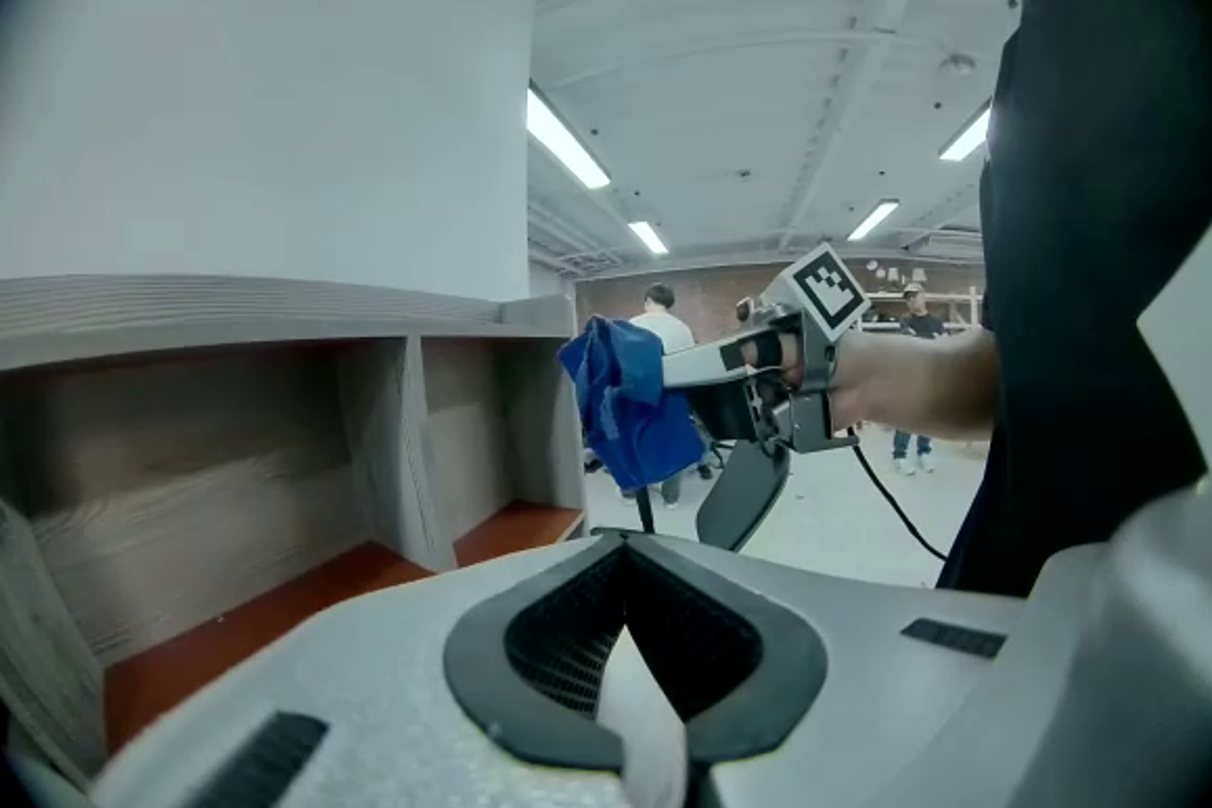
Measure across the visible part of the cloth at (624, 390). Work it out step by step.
Real size ≈ 12.7 cm
Opposite edges: (595, 319), (661, 482)
Apparent size = sqrt((661 - 595)^2 + (482 - 319)^2) = 176 px
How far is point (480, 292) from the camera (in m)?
0.456
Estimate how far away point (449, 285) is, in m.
0.397
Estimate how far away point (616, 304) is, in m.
4.894
